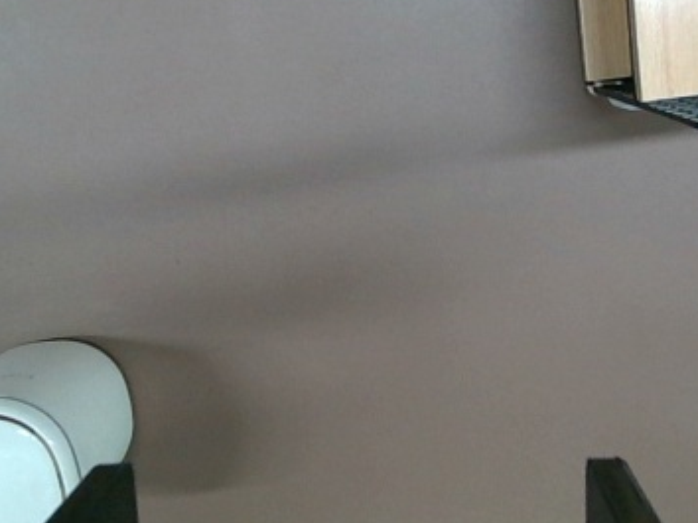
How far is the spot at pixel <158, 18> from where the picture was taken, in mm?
597 millimeters
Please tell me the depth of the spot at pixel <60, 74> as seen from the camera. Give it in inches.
24.3 inches
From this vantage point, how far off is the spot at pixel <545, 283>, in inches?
24.9 inches
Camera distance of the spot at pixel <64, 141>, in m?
0.634 meters
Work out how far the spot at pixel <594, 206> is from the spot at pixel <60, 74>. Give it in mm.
445 millimeters
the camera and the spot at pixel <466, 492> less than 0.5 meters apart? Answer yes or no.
No
